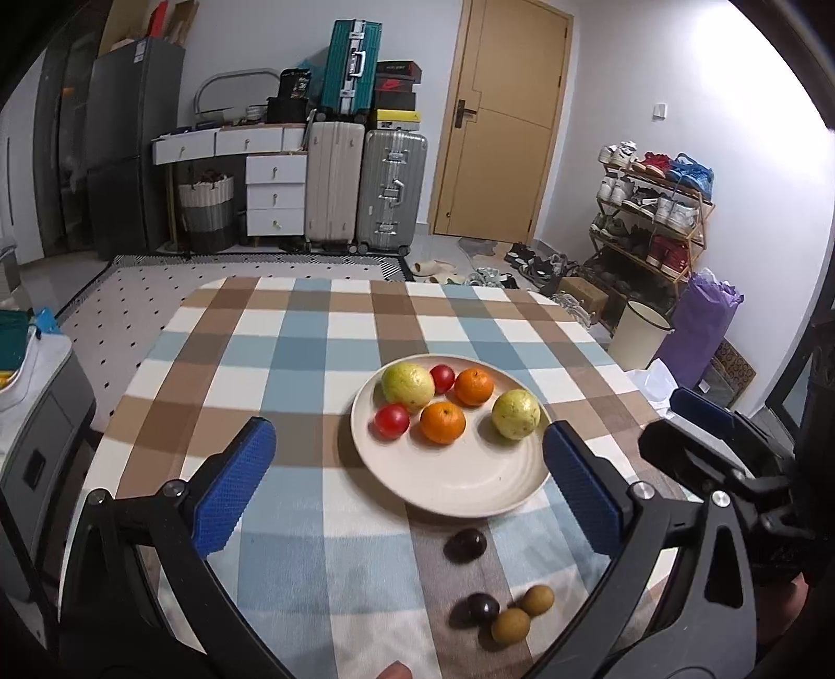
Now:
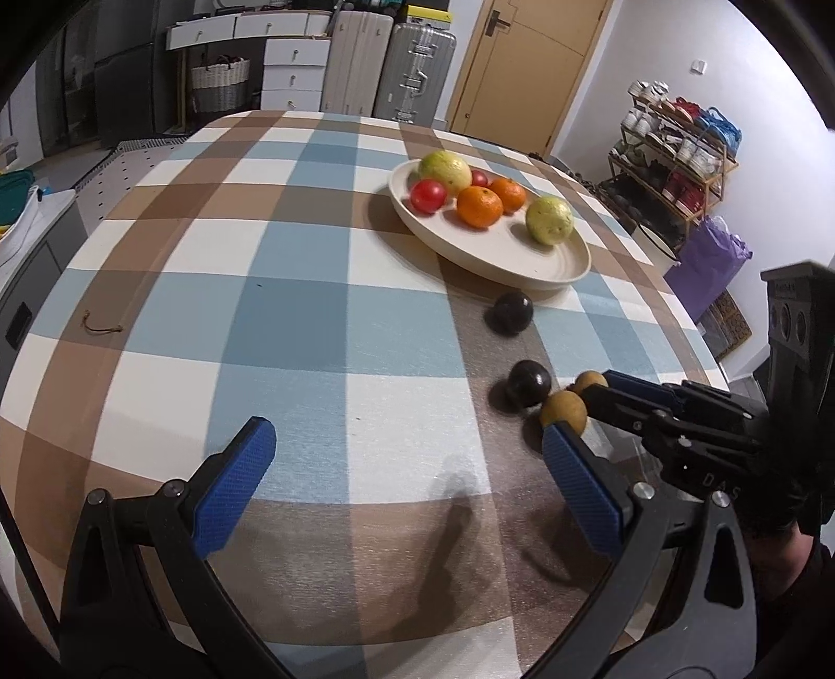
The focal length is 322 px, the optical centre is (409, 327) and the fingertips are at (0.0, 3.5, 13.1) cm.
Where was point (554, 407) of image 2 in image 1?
[500, 628]
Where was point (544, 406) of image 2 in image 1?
[492, 625]
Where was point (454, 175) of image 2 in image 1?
[415, 395]
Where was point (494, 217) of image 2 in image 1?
[458, 432]
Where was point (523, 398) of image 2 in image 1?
[474, 620]
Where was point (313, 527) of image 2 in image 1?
out of view
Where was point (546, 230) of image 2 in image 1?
[511, 432]
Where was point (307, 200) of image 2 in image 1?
[281, 433]
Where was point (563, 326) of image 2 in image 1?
[524, 528]
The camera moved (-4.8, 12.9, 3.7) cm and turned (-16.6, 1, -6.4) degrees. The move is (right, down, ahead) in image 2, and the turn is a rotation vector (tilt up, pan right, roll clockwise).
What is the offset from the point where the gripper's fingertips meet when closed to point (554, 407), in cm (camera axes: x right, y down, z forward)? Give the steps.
Same point in image 1: (500, 628)
Lens distortion: significant, but it mostly cancels in the depth
Without the rotation = (500, 628) rotated by (16.6, -1, 6.4) degrees = (455, 493)
Disparity in x = 455 - 554 = -99 px
Pixels from centre = 455 - 409 = 46 px
Depth = (focal length · move right - pixels from centre · move ahead) / disparity = (322 · (-4.8) - 46 · 3.7) / (-99) = (-1545.6 - 170.2) / (-99) = -1715.8 / (-99) = 17.3 cm
Right of the camera ≈ 8.7 cm
Down from the camera ≈ 4.8 cm
From the fingertips = (right, down, depth) - fingertips = (8.7, 4.8, 17.3) - (0.0, 3.5, 13.1) = (8.7, 1.3, 4.2) cm
Would closing now pinch that exact spot? no
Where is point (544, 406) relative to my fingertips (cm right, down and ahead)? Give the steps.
Same point in image 1: (492, 625)
Lens distortion: significant, but it mostly cancels in the depth
Without the rotation = (492, 625) rotated by (16.6, -1, 6.4) degrees = (449, 490)
Disparity in x = 449 - 544 = -95 px
Pixels from centre = 449 - 409 = 40 px
Depth = (focal length · move right - pixels from centre · move ahead) / disparity = (322 · (-4.8) - 40 · 3.7) / (-95) = (-1545.6 - 148) / (-95) = -1693.6 / (-95) = 17.8 cm
Right of the camera ≈ 8.2 cm
Down from the camera ≈ 4.8 cm
From the fingertips = (right, down, depth) - fingertips = (8.2, 4.8, 17.8) - (0.0, 3.5, 13.1) = (8.2, 1.3, 4.7) cm
Would closing now pinch that exact spot? no
